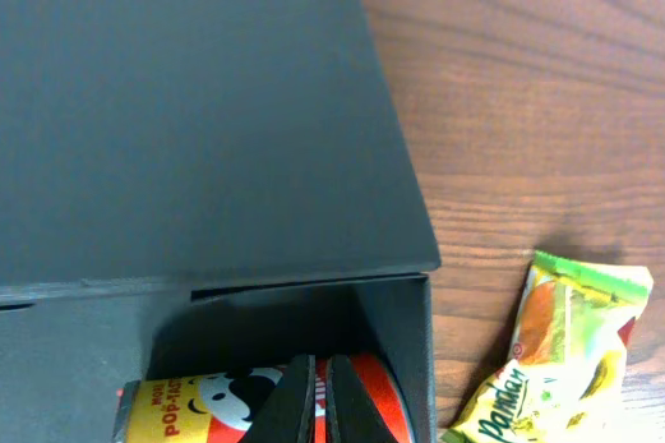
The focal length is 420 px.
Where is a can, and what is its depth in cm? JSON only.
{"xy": [185, 415], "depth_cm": 13.5}
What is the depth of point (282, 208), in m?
0.131
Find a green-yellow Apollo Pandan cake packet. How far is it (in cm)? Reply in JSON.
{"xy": [540, 407], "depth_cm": 20.9}
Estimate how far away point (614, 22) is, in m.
0.264
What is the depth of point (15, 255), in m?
0.107
